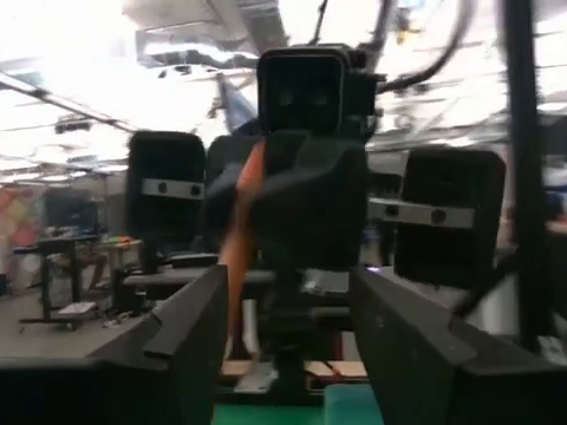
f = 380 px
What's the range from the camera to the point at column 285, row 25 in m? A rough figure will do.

The point at column 285, row 25 is at a depth of 3.5 m.

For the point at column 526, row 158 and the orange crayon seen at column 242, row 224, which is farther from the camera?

Of the point at column 526, row 158 and the orange crayon seen at column 242, row 224, the more remote from the camera is the point at column 526, row 158.

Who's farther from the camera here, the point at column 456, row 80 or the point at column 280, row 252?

Of the point at column 456, row 80 and the point at column 280, row 252, the one with the larger depth is the point at column 456, row 80.

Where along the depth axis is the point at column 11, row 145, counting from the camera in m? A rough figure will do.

Relative to the camera, the point at column 11, row 145 sits at a depth of 4.5 m.

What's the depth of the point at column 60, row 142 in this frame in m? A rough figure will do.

The point at column 60, row 142 lies at roughly 4.6 m from the camera.

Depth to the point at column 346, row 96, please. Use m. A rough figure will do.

The camera sees the point at column 346, row 96 at a depth of 0.2 m.

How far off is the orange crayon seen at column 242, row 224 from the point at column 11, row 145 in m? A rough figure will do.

The Euclidean distance from the point at column 11, row 145 to the orange crayon seen at column 242, row 224 measures 5.5 m.

